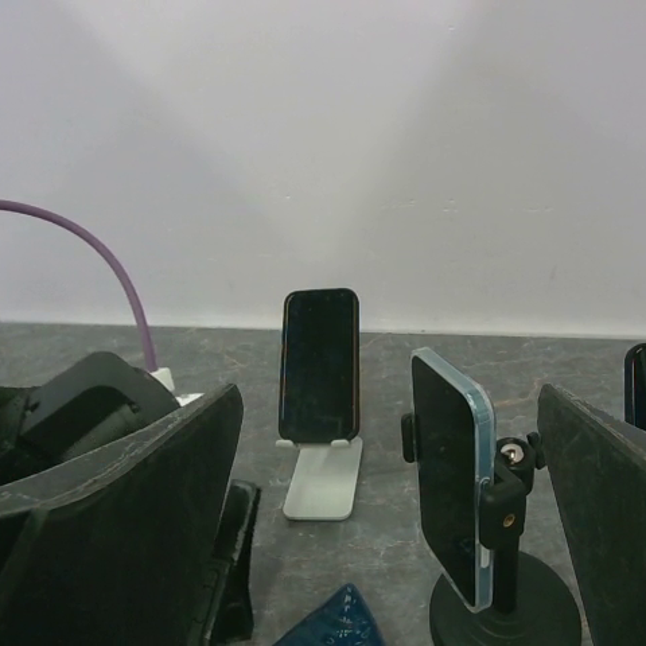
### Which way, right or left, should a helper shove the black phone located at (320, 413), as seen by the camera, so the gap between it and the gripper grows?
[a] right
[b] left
[b]

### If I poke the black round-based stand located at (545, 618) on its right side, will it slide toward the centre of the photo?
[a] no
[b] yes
[b]

